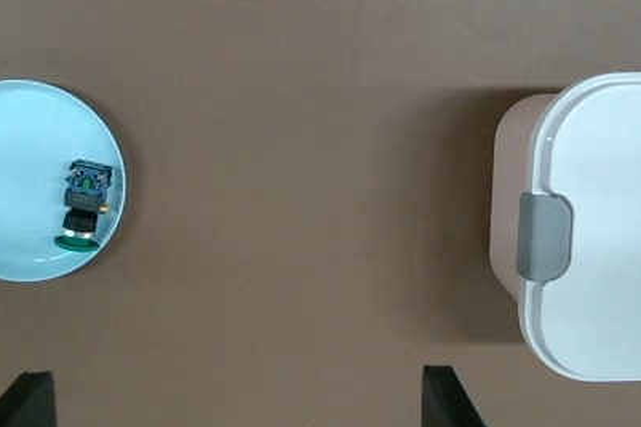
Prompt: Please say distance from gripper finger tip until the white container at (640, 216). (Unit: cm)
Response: 39.3 centimetres

